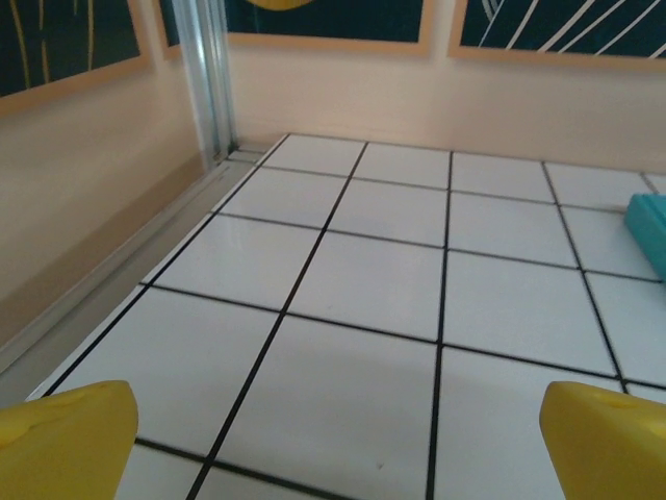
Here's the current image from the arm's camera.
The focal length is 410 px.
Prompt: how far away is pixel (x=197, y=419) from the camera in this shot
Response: Roughly 20.6 centimeters from the viewpoint.

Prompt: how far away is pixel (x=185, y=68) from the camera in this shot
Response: Roughly 45.8 centimeters from the viewpoint.

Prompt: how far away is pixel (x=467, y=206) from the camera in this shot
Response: Roughly 37.8 centimeters from the viewpoint.

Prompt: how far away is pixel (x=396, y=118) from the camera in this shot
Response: Roughly 47.5 centimeters from the viewpoint.

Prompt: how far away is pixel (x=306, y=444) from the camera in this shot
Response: Roughly 19.6 centimeters from the viewpoint.

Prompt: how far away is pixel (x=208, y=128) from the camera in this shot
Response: Roughly 50.8 centimeters from the viewpoint.

